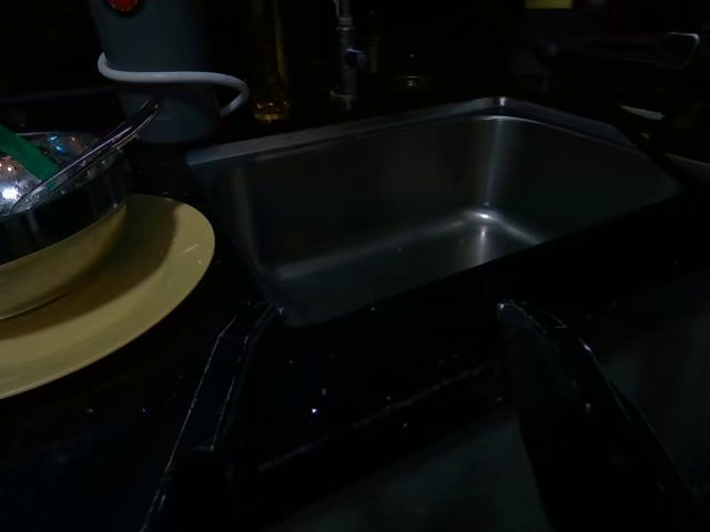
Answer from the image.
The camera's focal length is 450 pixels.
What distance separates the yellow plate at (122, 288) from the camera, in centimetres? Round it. Somewhere near 27 cm.
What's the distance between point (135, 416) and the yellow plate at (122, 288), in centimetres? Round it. Just about 10 cm.
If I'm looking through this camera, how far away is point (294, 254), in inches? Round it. Depth: 25 in.
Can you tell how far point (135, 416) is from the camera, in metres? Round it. Somewhere near 0.19 m.
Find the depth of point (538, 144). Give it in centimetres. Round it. Approximately 66 cm.
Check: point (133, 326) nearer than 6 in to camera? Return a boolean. false
